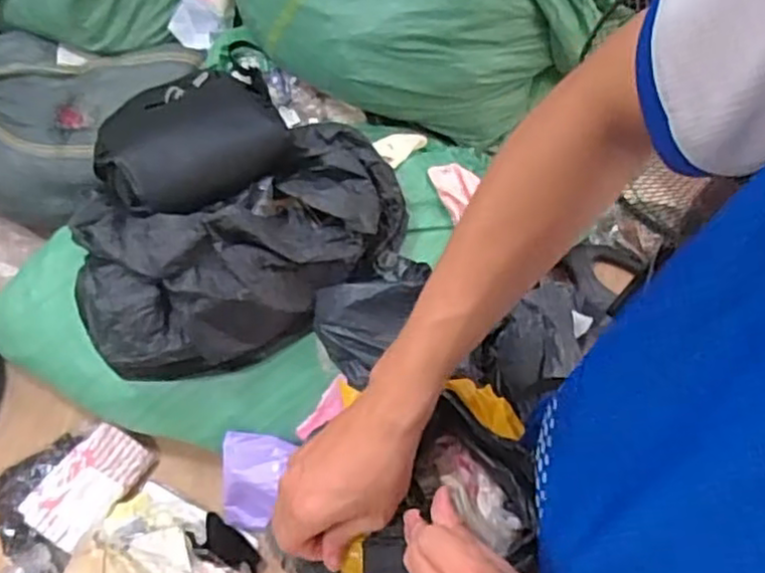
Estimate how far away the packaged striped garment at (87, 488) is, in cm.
131.6
